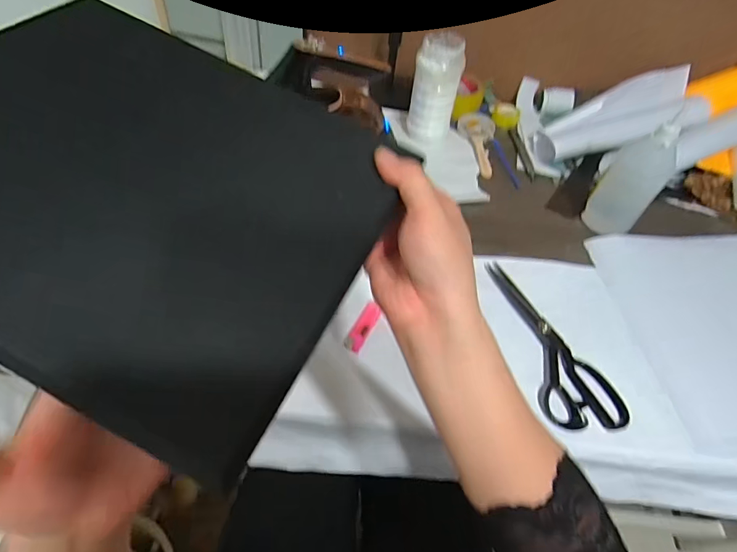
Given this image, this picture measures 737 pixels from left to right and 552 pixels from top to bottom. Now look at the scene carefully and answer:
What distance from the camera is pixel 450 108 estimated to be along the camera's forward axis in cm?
76.8

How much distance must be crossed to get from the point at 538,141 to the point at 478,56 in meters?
0.540

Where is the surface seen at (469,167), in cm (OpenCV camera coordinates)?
(17.9, -19.3, 76.7)

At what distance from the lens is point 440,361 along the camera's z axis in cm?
27.3

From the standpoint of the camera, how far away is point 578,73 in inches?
42.13

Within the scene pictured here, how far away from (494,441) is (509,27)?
118.2cm

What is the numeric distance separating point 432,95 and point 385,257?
1.751 feet

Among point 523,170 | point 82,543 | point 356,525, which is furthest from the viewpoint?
point 523,170

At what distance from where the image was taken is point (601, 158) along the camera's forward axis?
76.9 centimetres

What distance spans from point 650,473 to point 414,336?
0.400 meters

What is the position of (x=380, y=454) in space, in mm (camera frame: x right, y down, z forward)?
(15, 217, 520)

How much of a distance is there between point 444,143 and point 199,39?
535mm

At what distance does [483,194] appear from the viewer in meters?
0.729

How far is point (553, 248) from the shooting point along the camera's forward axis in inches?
26.66

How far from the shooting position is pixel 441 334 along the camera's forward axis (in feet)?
0.879

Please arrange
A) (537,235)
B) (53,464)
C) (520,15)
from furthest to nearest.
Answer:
(520,15), (537,235), (53,464)

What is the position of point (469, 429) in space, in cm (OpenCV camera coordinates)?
(6.5, 9.9, 28.0)

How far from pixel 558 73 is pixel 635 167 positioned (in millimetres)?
614

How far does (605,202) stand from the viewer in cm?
66.5

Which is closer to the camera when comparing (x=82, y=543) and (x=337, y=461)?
(x=82, y=543)

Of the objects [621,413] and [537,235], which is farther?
[537,235]

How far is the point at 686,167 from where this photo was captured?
76.7cm

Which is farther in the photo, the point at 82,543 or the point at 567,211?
the point at 567,211
